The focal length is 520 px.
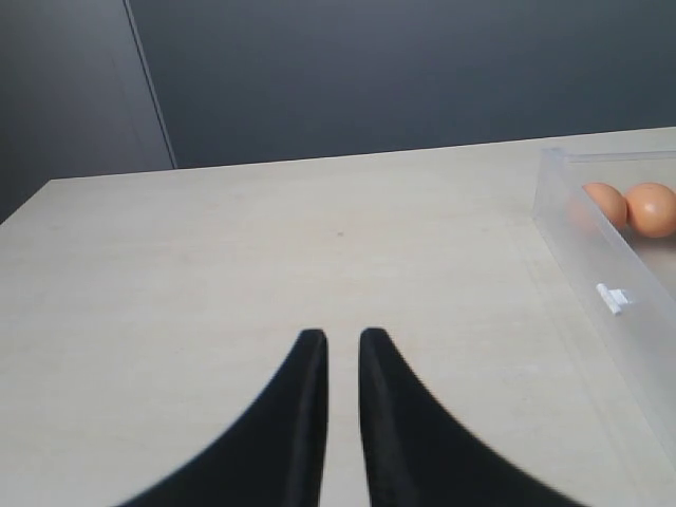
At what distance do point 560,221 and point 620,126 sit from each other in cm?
73.2

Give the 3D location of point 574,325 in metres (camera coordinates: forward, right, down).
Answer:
(0.388, 0.176, 0.071)

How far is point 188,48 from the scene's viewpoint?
95.5 centimetres

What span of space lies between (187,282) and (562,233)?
33.3 centimetres

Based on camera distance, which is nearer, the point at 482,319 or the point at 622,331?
the point at 622,331

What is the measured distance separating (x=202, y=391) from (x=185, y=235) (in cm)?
22.6

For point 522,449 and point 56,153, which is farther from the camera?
point 56,153

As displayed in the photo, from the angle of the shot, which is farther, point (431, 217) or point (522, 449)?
point (431, 217)

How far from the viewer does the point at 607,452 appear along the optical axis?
297mm

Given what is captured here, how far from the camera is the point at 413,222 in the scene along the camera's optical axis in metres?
0.534

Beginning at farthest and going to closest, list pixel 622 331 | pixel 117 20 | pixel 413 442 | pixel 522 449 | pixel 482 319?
pixel 117 20 > pixel 482 319 > pixel 622 331 > pixel 522 449 > pixel 413 442

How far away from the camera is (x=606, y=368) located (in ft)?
1.153

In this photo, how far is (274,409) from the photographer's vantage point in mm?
83

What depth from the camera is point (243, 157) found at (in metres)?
1.075

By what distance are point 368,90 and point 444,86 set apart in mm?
146

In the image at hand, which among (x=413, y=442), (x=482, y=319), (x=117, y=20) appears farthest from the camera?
(x=117, y=20)

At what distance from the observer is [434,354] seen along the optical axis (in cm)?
37.2

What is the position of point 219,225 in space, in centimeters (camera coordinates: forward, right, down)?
(56.0, -12.6, -0.5)

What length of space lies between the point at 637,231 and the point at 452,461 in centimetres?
46.4

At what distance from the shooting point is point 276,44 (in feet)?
3.138

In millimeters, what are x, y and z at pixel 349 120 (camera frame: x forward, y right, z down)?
(1040, 26, -218)

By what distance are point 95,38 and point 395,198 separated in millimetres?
684

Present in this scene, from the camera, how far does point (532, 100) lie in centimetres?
102.0
